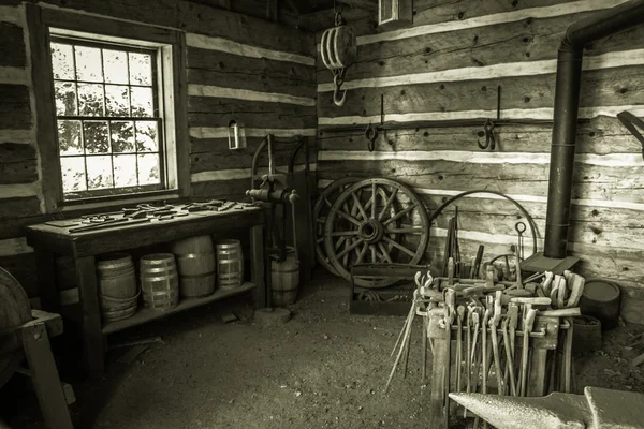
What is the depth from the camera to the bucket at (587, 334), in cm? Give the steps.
Opposite edges: (586, 315), (586, 353)
Physical size across the line of sight ≈ 32.8 cm
Apparent size = 353 − 315 = 38 px
Focal length ≈ 510 px
Depth = focal length × physical size / apparent size = 510 × 32.8 / 38 = 440.2 cm
